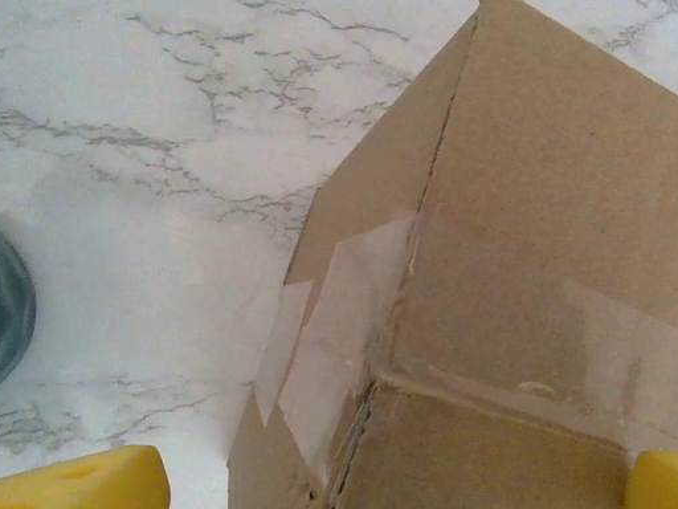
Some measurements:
Is the claim 'the dark blue mug at (1, 284) is not on the left side of the photo' correct?
Answer:
no
Which side edge of the image is the dark blue mug at (1, 284) not close to, left or right?
Answer:
right
